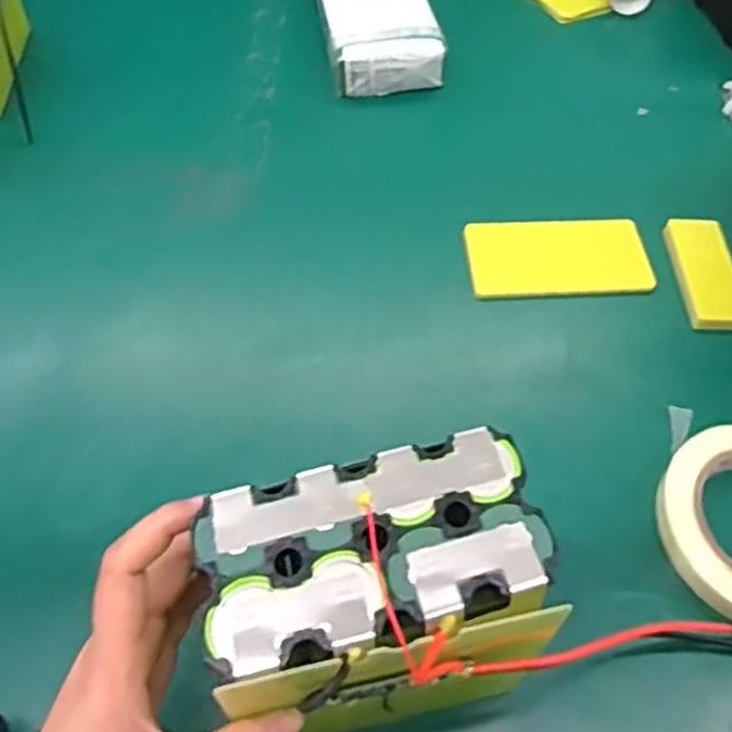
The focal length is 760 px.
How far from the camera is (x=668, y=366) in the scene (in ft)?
1.702

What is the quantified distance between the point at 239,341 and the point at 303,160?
0.179m

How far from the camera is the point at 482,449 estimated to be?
334mm

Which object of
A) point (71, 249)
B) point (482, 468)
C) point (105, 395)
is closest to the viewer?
point (482, 468)

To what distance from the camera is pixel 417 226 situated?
23.45 inches

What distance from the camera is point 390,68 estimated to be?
0.651 m

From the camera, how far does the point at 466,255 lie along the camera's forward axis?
0.570 meters

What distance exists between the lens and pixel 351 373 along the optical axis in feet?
1.761

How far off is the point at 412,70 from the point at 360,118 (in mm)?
65

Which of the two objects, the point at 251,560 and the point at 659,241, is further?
the point at 659,241

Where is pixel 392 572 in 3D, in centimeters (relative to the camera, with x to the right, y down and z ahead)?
(1.1, 7.7, 30.5)

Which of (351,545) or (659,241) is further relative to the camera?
(659,241)

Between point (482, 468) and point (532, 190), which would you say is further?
point (532, 190)

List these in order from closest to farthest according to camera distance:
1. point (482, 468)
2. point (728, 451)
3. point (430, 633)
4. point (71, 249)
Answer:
point (430, 633), point (482, 468), point (728, 451), point (71, 249)

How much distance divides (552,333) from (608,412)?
6.8 centimetres

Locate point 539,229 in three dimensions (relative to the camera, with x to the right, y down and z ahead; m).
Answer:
(0.138, -0.109, 0.580)

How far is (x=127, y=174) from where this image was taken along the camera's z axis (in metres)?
0.604

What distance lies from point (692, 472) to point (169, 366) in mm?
344

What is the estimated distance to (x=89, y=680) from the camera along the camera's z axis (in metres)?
0.319

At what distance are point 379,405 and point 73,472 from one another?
0.635 ft

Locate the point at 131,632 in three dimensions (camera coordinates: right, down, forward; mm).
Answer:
(-90, 101, 320)

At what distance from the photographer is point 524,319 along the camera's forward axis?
1.775 feet

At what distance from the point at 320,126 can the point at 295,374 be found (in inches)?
9.77
